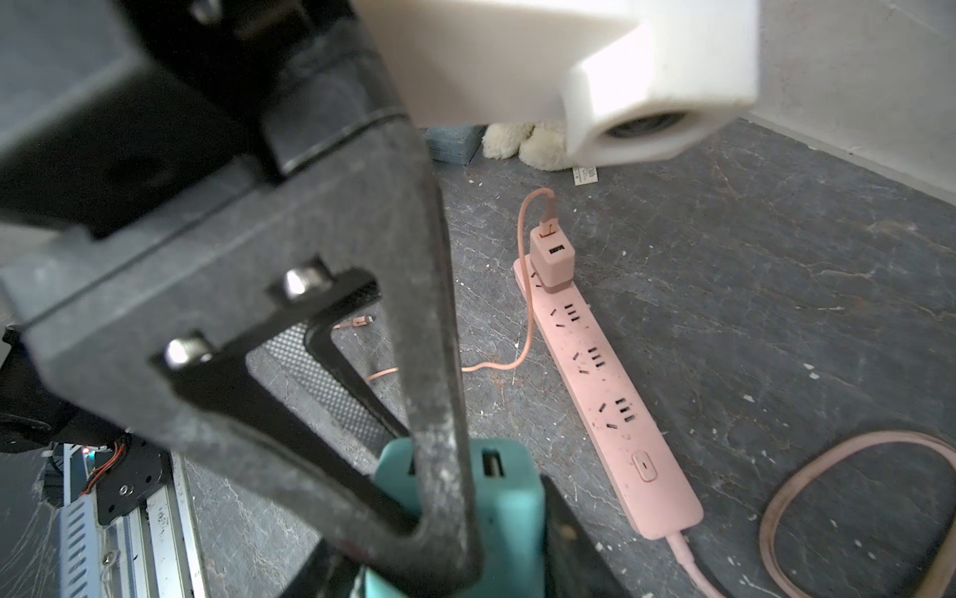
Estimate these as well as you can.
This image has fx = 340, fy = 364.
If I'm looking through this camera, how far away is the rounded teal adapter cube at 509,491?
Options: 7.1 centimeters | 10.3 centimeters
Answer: 7.1 centimeters
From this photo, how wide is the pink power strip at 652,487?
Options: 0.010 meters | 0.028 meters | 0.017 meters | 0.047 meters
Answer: 0.047 meters
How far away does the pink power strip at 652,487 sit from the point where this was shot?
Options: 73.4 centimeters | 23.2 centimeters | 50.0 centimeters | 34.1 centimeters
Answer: 23.2 centimeters
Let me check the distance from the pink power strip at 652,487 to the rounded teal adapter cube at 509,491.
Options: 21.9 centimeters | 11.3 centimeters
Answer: 21.9 centimeters
